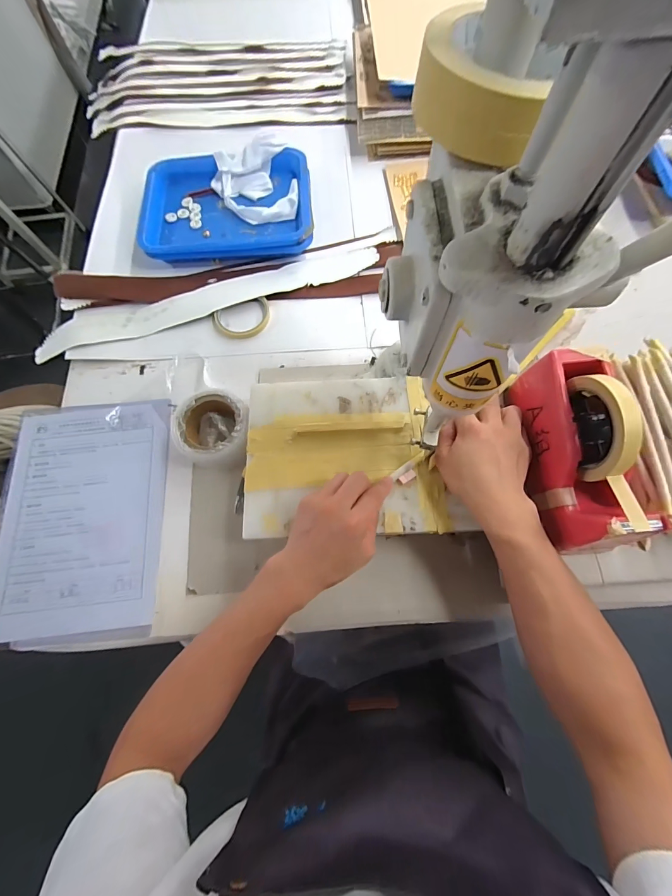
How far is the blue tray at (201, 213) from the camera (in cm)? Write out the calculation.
Edge pixels: (138, 219), (311, 202)
Real size ~ 30.1 cm
Apparent size = sqrt((311 - 138)**2 + (219 - 202)**2) = 174 px
Focal length ~ 350 px
Depth = focal length * real size / apparent size = 350 * 30.1 / 174 = 60.5 cm
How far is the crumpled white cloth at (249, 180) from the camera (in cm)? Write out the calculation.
Edge pixels: (260, 135), (260, 225)
Real size ~ 15.6 cm
Apparent size = 225 - 135 = 90 px
Depth = focal length * real size / apparent size = 350 * 15.6 / 90 = 60.7 cm
